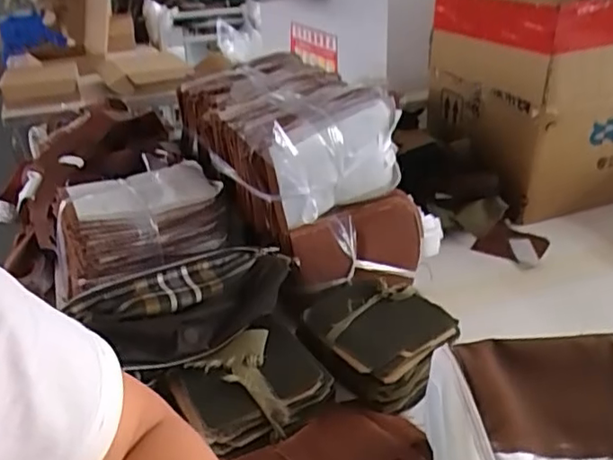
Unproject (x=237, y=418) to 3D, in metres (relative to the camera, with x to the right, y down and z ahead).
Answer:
(-0.066, 0.180, 0.567)

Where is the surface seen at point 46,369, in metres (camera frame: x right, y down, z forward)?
(-0.109, 0.059, 0.249)

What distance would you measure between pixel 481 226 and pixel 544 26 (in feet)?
1.01

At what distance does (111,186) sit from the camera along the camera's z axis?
75.2 centimetres

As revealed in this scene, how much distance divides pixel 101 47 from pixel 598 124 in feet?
6.47

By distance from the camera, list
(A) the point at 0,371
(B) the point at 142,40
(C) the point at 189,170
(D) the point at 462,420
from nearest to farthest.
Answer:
1. (A) the point at 0,371
2. (D) the point at 462,420
3. (C) the point at 189,170
4. (B) the point at 142,40

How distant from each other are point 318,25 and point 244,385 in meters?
1.28

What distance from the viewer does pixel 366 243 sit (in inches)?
31.18

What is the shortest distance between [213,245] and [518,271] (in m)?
0.43

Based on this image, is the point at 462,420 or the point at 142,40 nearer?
the point at 462,420

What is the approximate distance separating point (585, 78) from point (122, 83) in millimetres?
1601

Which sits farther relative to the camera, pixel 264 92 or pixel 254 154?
pixel 264 92

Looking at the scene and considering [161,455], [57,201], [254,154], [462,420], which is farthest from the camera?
[57,201]

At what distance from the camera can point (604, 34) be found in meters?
0.84

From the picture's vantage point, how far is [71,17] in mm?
2375

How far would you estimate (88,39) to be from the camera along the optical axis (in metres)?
2.32

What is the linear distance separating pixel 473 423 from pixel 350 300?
23.9 cm

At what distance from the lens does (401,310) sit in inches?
27.44

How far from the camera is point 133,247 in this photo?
2.317 feet

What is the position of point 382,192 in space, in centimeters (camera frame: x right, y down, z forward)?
(10.0, -4.9, 78.3)

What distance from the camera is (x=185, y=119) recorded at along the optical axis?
863mm

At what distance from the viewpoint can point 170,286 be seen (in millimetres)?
643
